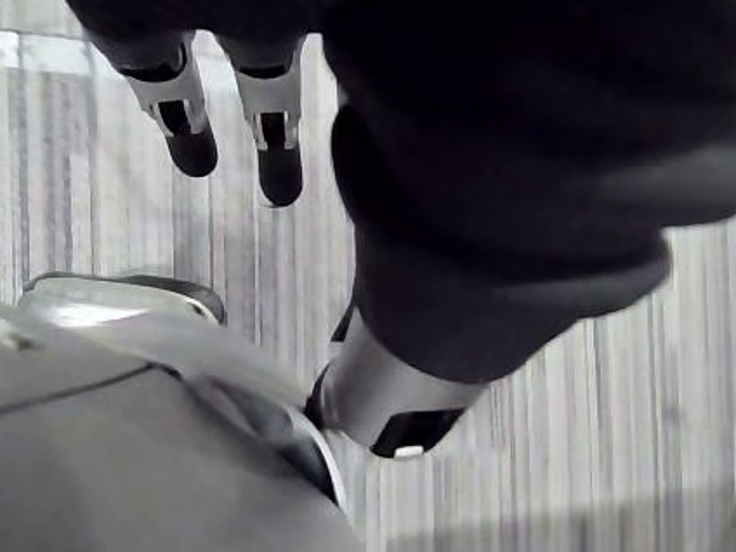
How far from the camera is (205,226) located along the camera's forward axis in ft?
1.86

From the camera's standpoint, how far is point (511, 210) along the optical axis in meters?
0.06

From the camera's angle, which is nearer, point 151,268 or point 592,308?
point 592,308

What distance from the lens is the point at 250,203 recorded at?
58.6 centimetres

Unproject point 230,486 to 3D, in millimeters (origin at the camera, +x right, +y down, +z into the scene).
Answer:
(-27, 41, 101)

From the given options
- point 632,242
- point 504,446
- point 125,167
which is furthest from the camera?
point 504,446

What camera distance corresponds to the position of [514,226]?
2.57 inches

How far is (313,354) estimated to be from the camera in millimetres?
621

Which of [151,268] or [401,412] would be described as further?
[151,268]

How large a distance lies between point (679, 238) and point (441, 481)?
515 millimetres

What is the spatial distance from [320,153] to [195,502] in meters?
0.56

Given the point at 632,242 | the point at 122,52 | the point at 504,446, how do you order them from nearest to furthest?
the point at 632,242
the point at 122,52
the point at 504,446

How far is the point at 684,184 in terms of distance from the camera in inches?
2.43

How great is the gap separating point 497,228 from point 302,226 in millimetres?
553

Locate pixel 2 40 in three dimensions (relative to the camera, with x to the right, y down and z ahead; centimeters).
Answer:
(-35.8, -23.0, 49.4)

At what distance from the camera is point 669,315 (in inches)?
32.54

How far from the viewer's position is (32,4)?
502 mm

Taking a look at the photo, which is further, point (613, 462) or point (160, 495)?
point (613, 462)

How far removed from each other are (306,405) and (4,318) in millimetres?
75

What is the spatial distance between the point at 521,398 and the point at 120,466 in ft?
2.32

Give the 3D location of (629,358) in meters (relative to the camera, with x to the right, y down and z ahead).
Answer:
(0.382, 0.121, 0.802)

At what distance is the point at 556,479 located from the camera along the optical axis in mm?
767

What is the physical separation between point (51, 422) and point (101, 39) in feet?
0.27
